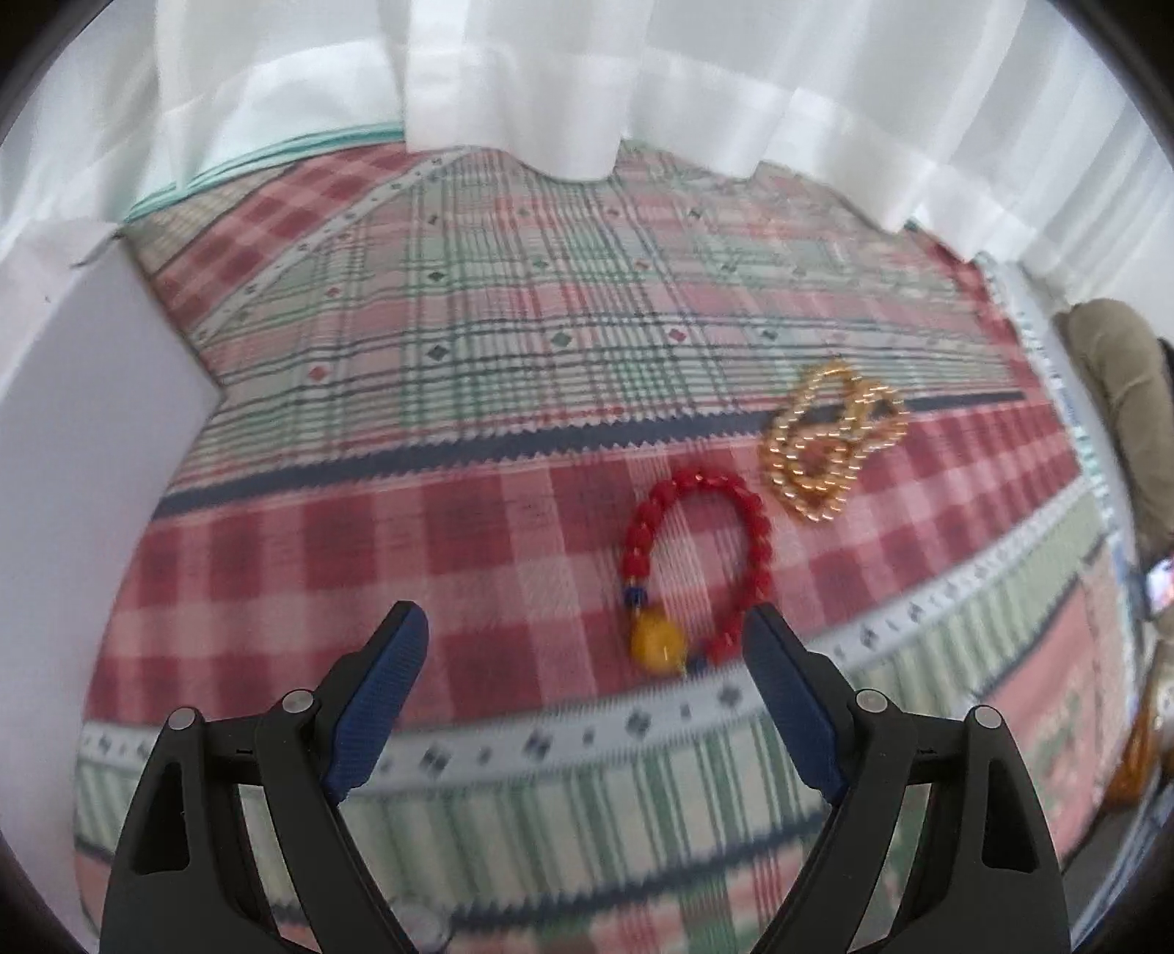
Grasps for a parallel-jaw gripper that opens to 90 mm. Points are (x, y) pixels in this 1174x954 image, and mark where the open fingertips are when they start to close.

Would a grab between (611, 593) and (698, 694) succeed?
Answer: No

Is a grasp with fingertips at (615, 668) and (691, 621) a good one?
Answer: Yes

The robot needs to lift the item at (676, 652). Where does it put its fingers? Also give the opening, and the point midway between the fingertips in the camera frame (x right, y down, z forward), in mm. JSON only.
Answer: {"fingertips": [[612, 683], [693, 605]], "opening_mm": 37, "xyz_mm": [23, 50, 136]}

